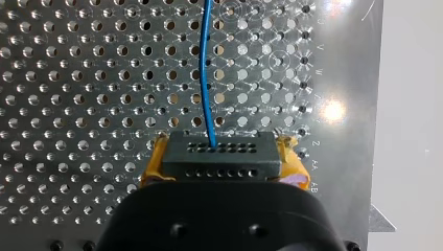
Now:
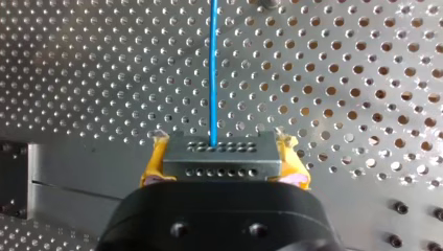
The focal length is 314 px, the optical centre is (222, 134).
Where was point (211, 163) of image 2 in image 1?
moved
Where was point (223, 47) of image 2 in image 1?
out of view
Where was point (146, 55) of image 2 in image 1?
out of view
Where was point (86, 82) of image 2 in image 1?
out of view
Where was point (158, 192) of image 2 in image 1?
on the gripper
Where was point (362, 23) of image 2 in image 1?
out of view
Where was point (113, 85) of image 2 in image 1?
out of view
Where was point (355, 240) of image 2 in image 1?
out of view
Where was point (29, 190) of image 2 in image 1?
out of view
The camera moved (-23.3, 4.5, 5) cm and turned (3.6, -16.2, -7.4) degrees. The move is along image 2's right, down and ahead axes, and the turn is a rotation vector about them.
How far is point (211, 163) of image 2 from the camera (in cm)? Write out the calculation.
Match in image 1: it moved, so can't triangulate
Depth ≈ 11.1 cm
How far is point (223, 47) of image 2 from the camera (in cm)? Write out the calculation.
Match in image 1: out of view, so can't triangulate
Depth ≈ 31.1 cm
